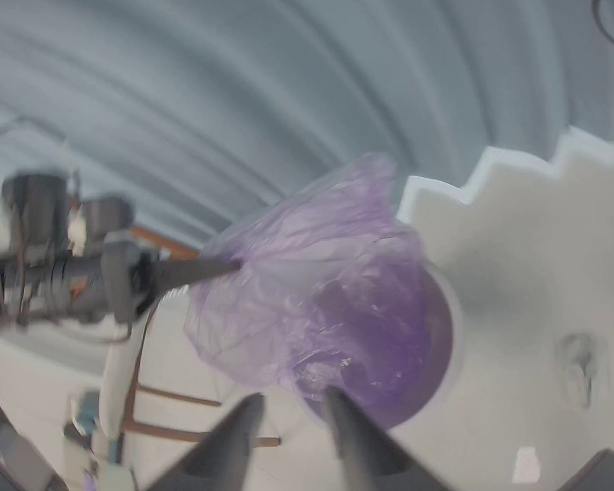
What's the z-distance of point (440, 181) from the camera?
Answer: 51.5 cm
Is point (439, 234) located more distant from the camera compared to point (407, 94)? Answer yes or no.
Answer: yes
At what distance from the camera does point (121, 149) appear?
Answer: 50.1 cm
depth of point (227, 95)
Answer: 39.6 cm
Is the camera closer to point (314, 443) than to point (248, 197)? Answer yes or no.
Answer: yes
